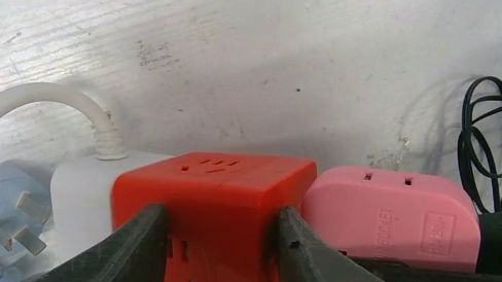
If I want to set a napkin beside the red cube socket on the side facing the pink plug at (x=385, y=214), which side of the red cube socket is that in the image, right or left?
Right
A person stands across from the camera looking straight at it. To that person, is the red cube socket on the right or left side of the pink plug at (x=385, y=214)?
Right
In a right-to-left scan of the image, is the blue plug at (x=3, y=201) met after or before the midpoint?
After
To grab the blue plug at (x=3, y=201), should the gripper head left or right in the camera's view?
Left
